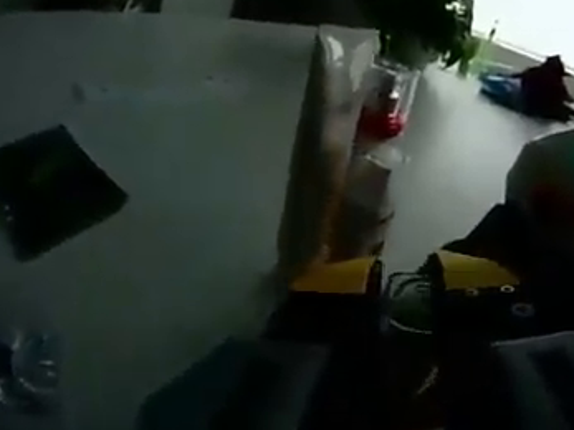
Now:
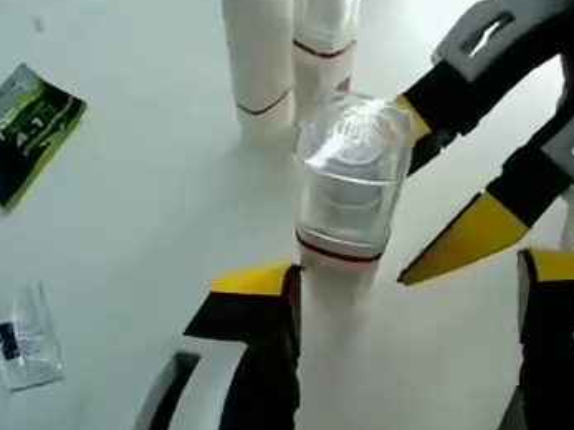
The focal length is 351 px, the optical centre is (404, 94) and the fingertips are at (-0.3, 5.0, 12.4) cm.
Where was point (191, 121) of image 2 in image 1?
[226, 243]
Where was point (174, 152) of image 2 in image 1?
[209, 266]
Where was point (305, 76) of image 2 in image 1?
[344, 233]
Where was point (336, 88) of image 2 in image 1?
[371, 249]
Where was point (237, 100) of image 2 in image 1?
[279, 240]
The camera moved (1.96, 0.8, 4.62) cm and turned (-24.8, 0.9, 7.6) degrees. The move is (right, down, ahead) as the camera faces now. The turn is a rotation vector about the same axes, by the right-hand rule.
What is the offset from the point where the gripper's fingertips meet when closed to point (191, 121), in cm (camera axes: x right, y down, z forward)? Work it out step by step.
Match in image 1: (226, 243)
Lens distortion: too large to triangulate
Estimated depth ≈ 22.0 cm
Right of the camera ≈ -15.5 cm
Down from the camera ≈ 2.0 cm
From the fingertips = (right, down, depth) - fingertips = (-15.5, 2.0, 22.0) - (-0.3, 5.0, 12.4) = (-15.2, -3.0, 9.6) cm
If I closed now, would that point be between the fingertips? no
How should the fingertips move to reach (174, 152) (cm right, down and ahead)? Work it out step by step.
Match in image 1: (209, 266)
Lens distortion: too large to triangulate
Estimated depth ≈ 19.7 cm
Right of the camera ≈ -15.5 cm
Down from the camera ≈ 4.0 cm
From the fingertips = (right, down, depth) - fingertips = (-15.5, 4.0, 19.7) - (-0.3, 5.0, 12.4) = (-15.2, -1.0, 7.3) cm
If I closed now, would that point be between the fingertips? no
